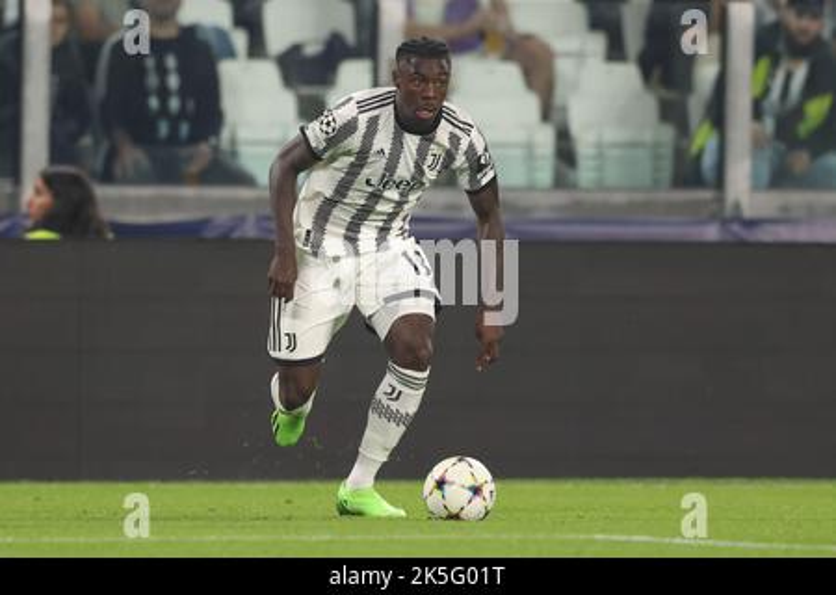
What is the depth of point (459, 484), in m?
13.05
